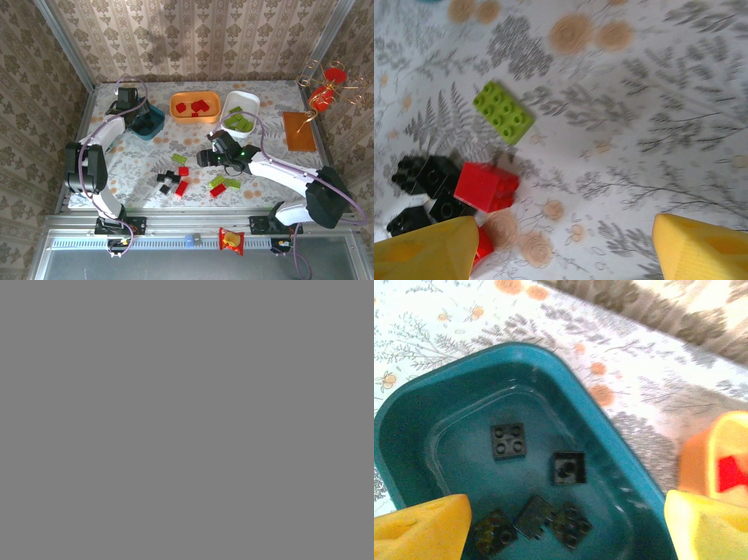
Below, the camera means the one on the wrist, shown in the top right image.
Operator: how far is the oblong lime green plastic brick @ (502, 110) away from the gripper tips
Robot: 5.7 inches
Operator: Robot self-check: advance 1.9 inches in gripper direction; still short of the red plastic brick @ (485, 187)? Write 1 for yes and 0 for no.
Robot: 1
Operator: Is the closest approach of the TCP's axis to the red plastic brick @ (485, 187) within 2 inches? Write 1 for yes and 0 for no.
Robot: 0
